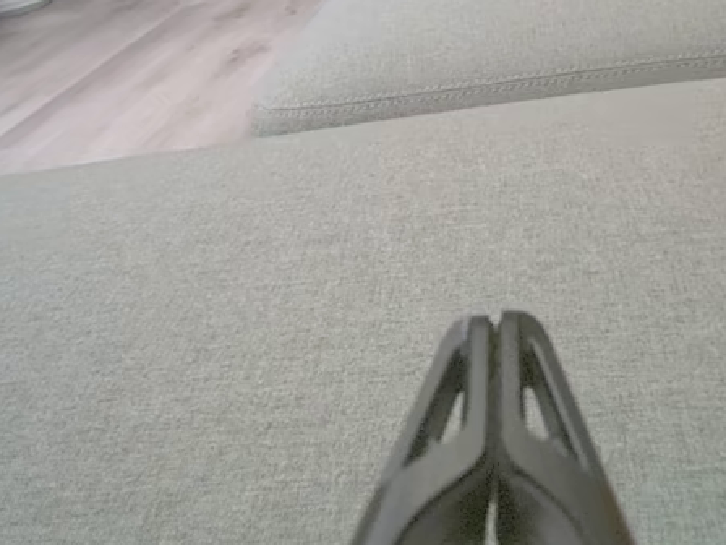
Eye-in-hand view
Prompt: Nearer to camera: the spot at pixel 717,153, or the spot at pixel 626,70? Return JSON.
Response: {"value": "spot at pixel 717,153"}

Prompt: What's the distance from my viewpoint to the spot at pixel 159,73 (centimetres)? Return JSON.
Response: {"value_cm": 215.8}

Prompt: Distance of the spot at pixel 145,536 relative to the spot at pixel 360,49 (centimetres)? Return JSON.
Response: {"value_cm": 53.3}

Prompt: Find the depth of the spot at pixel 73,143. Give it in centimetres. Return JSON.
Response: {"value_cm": 179.9}

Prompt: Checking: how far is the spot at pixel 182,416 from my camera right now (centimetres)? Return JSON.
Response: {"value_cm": 26.2}

